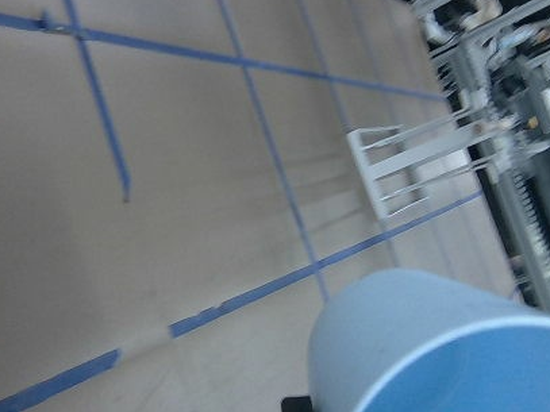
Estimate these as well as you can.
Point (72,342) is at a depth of 365 mm.
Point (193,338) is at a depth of 441 mm.
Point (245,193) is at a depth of 549 mm.
